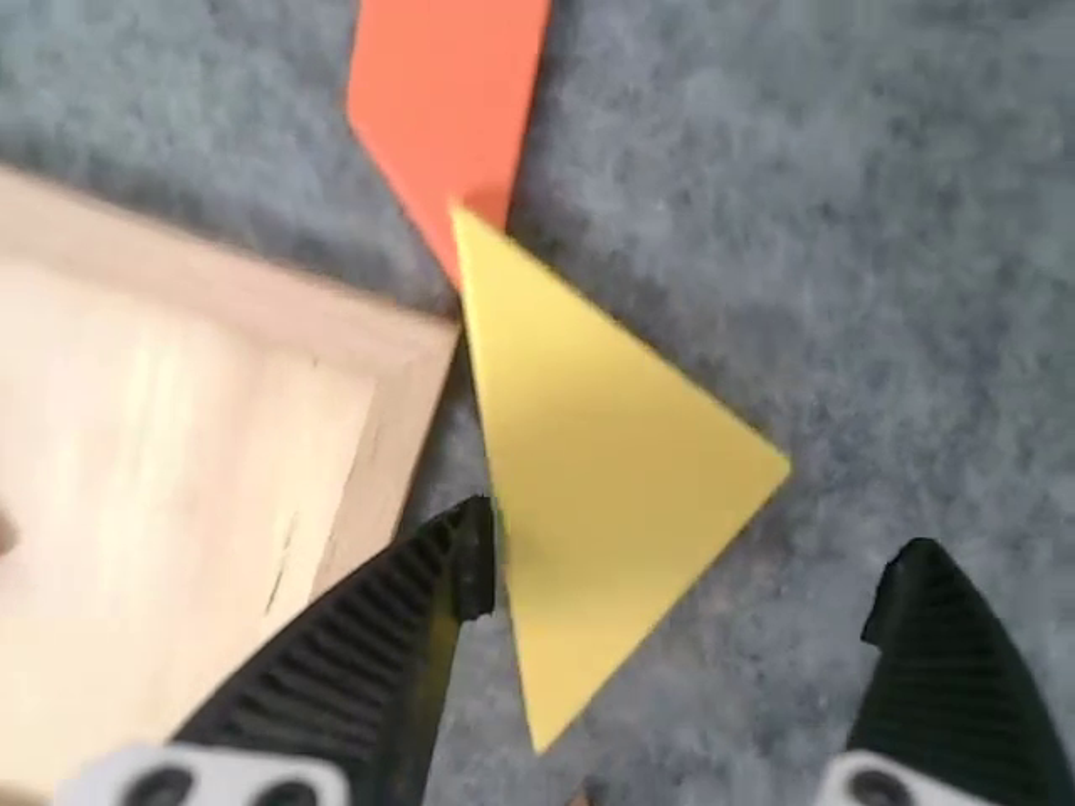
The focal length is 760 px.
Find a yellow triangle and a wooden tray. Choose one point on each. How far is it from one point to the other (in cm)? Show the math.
Yellow triangle: at (629, 477), depth: about 12.1 cm
Wooden tray: at (214, 410), depth: about 13.0 cm
Gap in the image plane: about 7.1 cm
Depth gap = 13.0 - 12.1 = 0.9 cm
Straight-line distance = sqrt(gap in the image plane^2 + depth gap^2) = sqrt(7.1^2 + 0.9^2) = 7.2 cm
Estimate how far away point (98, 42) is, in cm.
11.7
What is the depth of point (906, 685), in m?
0.09
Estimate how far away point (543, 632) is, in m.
0.13
